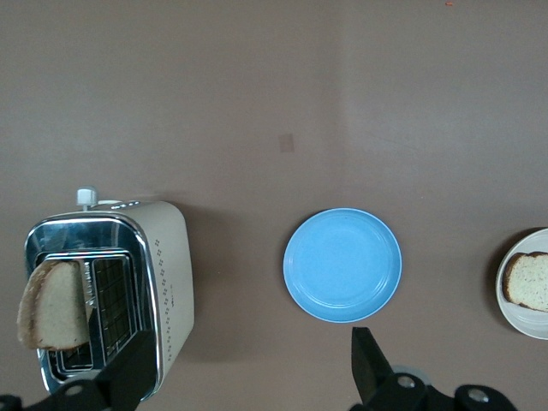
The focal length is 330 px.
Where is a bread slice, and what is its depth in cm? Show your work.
Position in the image: (526, 270)
Edge pixels: (525, 253), (525, 306)
Span in pixels = 306 - 253 = 53 px
True span: about 9.3 cm
Distance from the camera = focal length * true span / span in pixels = 330 * 9.3 / 53 = 57.9 cm
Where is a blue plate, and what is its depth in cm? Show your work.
Position in the image: (343, 254)
Edge pixels: (283, 265), (401, 265)
Span in pixels = 401 - 283 = 118 px
True span: about 19.8 cm
Distance from the camera = focal length * true span / span in pixels = 330 * 19.8 / 118 = 55.4 cm
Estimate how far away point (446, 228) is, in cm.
57.0
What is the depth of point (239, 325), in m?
0.593
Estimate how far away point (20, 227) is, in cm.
57.3
